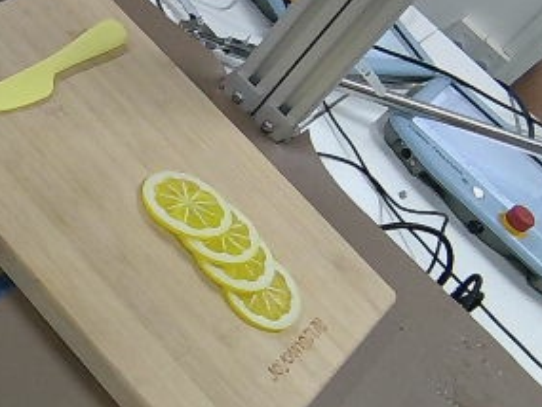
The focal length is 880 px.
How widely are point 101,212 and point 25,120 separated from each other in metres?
0.07

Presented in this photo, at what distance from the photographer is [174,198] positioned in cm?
54.1

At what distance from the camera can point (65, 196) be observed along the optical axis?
1.627 ft

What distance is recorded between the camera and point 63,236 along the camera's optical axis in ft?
1.56

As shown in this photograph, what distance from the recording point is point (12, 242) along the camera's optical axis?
0.45 m

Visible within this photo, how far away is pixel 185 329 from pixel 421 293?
24.6 centimetres

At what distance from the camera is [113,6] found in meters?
0.65

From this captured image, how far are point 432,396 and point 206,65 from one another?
0.973ft

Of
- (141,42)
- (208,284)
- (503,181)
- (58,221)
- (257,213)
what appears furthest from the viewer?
(503,181)

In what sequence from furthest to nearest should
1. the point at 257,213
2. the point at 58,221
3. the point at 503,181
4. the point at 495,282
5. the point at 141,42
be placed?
the point at 503,181 > the point at 495,282 > the point at 141,42 > the point at 257,213 > the point at 58,221

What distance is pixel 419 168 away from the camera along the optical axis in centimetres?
99.7

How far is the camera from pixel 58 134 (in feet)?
1.72

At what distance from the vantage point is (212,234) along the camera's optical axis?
530mm

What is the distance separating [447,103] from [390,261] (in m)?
0.48

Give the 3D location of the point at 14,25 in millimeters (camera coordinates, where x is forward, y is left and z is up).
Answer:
(563, 169, 118)

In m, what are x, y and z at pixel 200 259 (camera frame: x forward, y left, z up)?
(0.522, 0.042, -0.033)

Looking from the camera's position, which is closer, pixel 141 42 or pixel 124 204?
pixel 124 204

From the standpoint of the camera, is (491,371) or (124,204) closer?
(124,204)

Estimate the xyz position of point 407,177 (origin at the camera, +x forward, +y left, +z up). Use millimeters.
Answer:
(992, -147, 28)

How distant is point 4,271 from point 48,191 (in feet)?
0.19

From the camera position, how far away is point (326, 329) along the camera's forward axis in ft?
1.83

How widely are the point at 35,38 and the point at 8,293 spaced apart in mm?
197

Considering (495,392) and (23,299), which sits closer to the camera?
(23,299)
